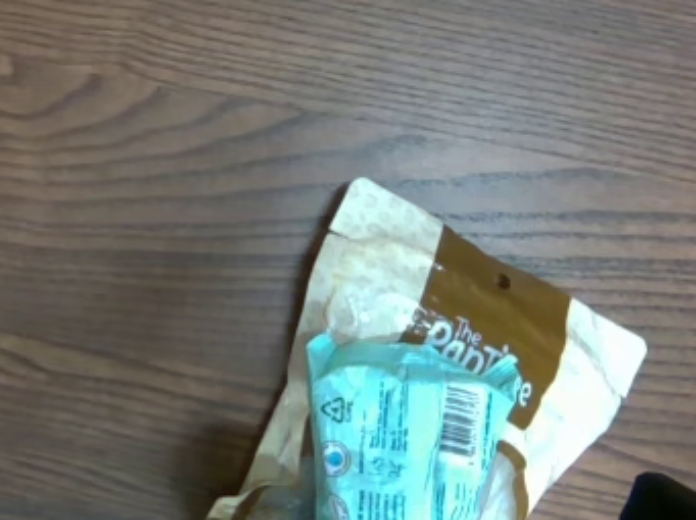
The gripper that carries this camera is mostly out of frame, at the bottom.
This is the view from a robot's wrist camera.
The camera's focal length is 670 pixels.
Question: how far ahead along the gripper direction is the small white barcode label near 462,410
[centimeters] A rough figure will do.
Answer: 12 cm

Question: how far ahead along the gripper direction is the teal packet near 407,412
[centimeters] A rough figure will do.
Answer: 12 cm

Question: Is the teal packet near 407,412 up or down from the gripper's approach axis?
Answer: down

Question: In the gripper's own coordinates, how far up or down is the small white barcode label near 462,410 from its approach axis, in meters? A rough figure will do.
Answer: 0.08 m down

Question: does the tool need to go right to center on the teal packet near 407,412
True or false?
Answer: true

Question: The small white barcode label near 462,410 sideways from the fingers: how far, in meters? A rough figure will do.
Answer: 0.06 m to the right

